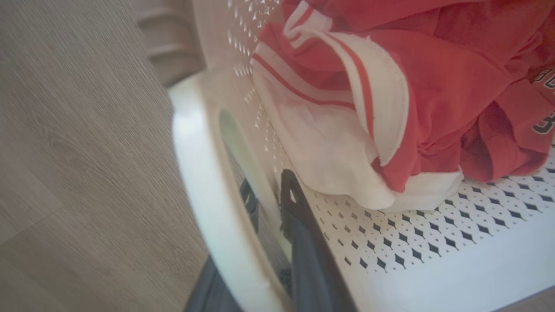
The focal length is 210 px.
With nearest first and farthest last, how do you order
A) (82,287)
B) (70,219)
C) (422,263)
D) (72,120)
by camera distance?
(422,263), (72,120), (70,219), (82,287)

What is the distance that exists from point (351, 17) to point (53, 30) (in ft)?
1.14

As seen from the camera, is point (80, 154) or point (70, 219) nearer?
point (80, 154)

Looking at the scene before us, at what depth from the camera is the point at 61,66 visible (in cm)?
25.6

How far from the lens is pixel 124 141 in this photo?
11.69 inches

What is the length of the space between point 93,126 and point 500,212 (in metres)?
0.44

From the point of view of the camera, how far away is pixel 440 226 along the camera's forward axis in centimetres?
14.7

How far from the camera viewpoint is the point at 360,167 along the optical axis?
13.2cm

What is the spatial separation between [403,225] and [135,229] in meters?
0.39

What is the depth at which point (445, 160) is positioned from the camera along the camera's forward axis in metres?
0.14

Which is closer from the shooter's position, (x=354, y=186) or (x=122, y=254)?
(x=354, y=186)

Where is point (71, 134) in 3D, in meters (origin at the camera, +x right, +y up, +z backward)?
(-0.288, 0.020, -0.286)

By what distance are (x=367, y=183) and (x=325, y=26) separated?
0.314 feet

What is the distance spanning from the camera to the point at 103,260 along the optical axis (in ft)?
1.20

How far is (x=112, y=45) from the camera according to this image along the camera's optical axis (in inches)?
10.09

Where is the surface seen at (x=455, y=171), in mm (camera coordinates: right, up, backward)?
(128, -16, -148)

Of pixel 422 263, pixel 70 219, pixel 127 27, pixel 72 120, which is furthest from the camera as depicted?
pixel 70 219

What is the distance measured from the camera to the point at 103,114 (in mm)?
282

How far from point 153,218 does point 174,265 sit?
109mm

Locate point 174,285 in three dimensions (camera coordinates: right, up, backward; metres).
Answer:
(-0.197, -0.263, -0.398)

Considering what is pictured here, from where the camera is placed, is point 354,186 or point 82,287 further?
point 82,287

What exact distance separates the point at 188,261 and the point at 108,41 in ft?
1.20

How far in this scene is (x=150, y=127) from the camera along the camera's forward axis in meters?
0.29
